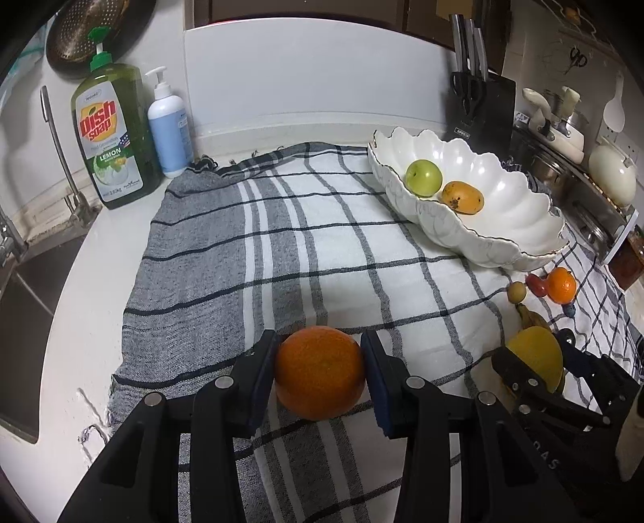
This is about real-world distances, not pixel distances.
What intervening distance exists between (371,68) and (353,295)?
1.371ft

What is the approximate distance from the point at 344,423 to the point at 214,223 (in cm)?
23.3

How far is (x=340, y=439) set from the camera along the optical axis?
0.129m

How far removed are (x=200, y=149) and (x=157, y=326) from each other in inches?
13.13

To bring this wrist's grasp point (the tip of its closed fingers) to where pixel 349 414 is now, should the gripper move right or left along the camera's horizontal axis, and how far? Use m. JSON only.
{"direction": "right", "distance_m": 0.020}

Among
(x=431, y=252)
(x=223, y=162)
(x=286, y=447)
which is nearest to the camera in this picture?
(x=286, y=447)

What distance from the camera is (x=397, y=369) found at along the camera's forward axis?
0.274 feet

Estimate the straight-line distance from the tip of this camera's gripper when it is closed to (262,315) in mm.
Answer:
69

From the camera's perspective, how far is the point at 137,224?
0.258 m

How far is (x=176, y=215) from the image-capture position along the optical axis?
25.8 centimetres

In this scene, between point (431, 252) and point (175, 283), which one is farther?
point (431, 252)

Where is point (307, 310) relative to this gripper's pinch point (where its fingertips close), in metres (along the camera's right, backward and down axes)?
(-0.008, -0.059, -0.006)

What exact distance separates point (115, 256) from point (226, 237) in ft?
0.493

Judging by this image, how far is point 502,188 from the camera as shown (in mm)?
307

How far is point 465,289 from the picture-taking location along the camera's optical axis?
210 millimetres

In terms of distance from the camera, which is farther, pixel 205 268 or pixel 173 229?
pixel 173 229

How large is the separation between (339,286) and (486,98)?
0.443 meters

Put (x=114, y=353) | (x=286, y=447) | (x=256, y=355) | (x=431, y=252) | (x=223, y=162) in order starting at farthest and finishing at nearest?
(x=223, y=162)
(x=431, y=252)
(x=114, y=353)
(x=286, y=447)
(x=256, y=355)

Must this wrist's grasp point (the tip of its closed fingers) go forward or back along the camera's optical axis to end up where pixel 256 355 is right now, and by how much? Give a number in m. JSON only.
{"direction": "back", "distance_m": 0.038}

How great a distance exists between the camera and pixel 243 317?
0.182 m

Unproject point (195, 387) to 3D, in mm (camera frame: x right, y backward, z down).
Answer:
(-85, -142, 79)

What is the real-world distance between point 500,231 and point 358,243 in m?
0.215

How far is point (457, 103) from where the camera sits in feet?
1.169

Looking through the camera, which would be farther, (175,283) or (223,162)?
(223,162)

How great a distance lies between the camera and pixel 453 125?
398 millimetres

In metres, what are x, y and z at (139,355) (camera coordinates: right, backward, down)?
(-0.138, -0.146, 0.064)

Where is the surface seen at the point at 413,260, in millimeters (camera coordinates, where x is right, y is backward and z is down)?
(93, -230, -12)
